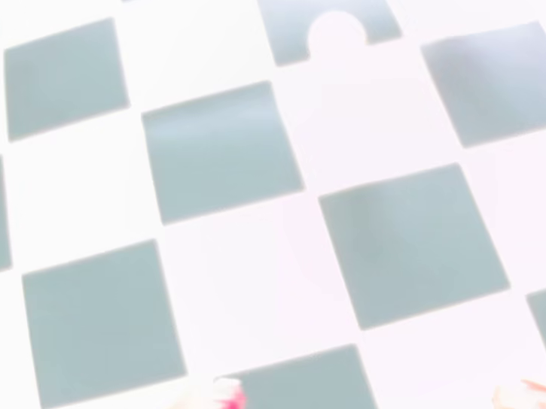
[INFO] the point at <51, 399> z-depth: 0.198 m.
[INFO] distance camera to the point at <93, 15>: 0.260 m.
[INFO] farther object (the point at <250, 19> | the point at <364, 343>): The point at <250, 19>.
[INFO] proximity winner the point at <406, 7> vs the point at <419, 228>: The point at <419, 228>.
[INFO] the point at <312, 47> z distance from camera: 0.245 m.
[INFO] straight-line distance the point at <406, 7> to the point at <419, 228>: 0.070 m.
